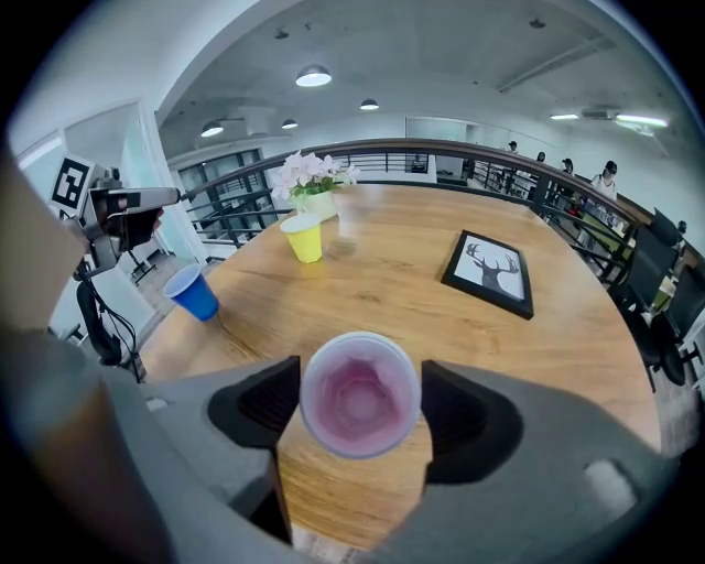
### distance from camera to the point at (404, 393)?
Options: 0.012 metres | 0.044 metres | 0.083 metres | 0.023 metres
0.083 metres

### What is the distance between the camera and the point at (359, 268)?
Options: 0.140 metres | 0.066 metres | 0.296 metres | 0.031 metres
0.296 metres

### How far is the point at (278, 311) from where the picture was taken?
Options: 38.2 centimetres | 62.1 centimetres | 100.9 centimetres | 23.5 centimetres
23.5 centimetres

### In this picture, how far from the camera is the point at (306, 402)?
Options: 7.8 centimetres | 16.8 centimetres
7.8 centimetres

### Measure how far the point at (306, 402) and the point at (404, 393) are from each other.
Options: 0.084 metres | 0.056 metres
0.056 metres

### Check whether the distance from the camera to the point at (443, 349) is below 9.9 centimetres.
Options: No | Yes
No

